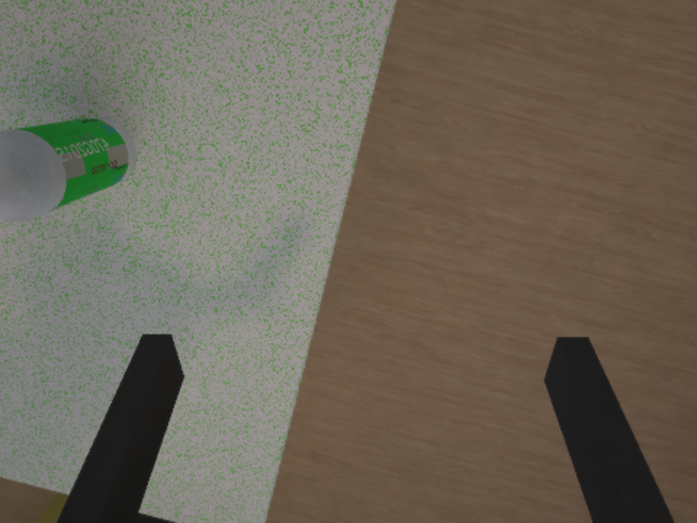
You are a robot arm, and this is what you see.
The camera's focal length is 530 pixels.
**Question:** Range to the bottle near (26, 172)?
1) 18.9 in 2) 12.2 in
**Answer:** 2

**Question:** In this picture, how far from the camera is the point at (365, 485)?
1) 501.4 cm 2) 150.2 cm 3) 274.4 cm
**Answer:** 2

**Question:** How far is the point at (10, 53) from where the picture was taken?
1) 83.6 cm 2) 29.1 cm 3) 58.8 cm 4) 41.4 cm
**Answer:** 4

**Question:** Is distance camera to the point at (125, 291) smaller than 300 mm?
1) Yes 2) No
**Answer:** 2

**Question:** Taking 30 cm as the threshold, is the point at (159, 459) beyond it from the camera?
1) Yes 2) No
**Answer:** 1

